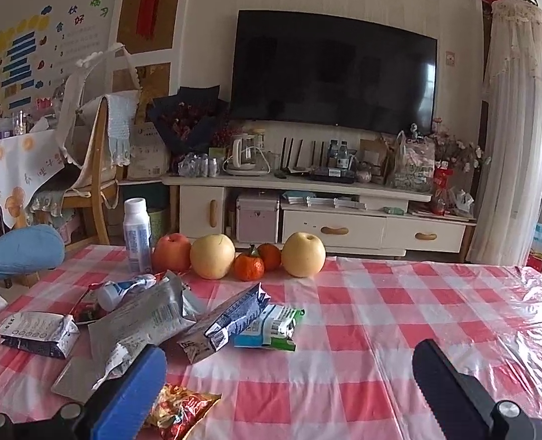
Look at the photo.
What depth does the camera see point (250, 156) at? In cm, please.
161.8 centimetres
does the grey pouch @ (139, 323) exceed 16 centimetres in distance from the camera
Yep
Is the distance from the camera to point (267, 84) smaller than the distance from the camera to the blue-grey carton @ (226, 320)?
Nope
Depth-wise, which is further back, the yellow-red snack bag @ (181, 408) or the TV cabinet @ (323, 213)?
The TV cabinet
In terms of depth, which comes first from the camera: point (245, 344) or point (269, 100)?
Point (245, 344)
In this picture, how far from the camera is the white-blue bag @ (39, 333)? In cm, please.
29.4 centimetres
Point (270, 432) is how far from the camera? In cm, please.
23.4 centimetres
